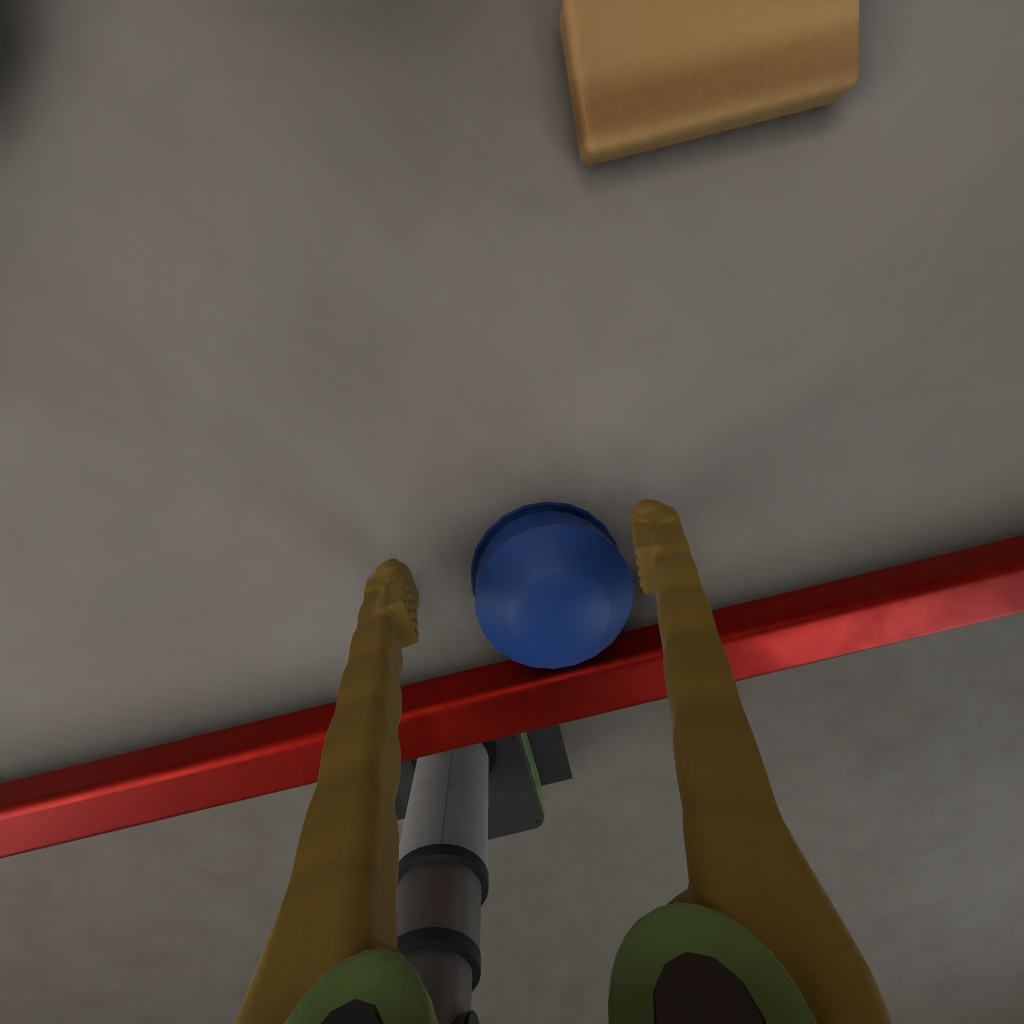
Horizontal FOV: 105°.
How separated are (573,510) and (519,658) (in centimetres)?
7.1

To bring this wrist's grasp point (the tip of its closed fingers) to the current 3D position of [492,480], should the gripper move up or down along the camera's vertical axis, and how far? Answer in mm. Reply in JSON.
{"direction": "up", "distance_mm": 34}

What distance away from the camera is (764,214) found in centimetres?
15.7

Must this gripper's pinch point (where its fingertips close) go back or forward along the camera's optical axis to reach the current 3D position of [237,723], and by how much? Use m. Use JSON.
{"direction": "forward", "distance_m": 0.036}

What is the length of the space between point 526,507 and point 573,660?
71 mm

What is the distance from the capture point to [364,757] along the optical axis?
0.076 m

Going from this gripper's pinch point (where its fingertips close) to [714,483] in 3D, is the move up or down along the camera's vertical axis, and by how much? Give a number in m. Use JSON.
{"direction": "up", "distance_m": 0.033}

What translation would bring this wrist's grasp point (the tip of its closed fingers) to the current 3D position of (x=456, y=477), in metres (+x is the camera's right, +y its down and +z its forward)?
(-0.030, -0.035, 0.006)

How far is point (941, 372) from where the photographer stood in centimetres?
17.8

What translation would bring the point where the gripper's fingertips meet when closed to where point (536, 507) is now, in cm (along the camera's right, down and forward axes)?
(0.7, -2.1, 0.8)

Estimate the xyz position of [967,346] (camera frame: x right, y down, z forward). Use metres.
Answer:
(0.207, -0.075, 0.175)

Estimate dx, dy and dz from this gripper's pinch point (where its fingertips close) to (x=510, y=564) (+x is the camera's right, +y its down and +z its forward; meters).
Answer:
(-0.005, 0.002, -0.016)

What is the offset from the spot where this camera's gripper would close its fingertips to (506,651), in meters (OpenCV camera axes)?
(-0.006, 0.043, -0.001)

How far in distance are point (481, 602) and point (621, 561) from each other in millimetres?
62

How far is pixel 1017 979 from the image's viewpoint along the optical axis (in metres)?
1.708

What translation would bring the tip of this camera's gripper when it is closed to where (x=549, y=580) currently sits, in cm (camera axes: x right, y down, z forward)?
(1.1, 0.8, -2.2)

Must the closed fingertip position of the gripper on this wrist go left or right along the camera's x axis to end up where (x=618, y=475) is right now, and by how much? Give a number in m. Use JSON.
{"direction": "right", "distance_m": 0.046}

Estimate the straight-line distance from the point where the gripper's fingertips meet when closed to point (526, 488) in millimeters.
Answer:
32

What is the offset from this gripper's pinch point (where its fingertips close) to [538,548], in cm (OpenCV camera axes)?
(0.7, -0.4, -1.7)

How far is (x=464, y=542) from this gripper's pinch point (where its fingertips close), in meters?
0.031
